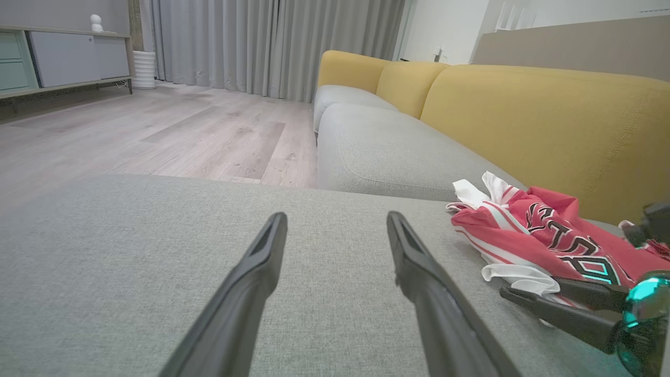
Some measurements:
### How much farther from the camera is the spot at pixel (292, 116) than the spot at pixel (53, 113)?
99cm

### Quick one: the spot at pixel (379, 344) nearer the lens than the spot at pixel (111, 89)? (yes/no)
yes

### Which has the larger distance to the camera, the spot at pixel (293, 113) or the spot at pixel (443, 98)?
the spot at pixel (293, 113)

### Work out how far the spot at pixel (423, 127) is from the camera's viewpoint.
116cm

